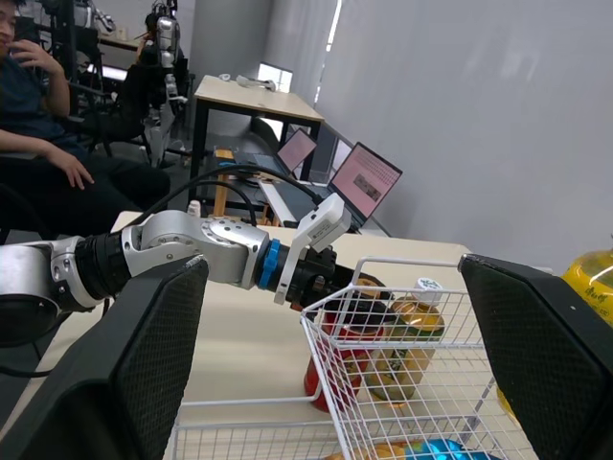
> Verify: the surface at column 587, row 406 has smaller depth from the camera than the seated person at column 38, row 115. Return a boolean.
True
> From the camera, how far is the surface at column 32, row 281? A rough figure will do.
Around 30 centimetres
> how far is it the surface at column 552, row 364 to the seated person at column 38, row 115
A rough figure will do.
Around 147 centimetres
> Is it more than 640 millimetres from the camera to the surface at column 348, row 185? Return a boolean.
True
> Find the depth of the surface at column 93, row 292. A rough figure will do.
Around 32 centimetres
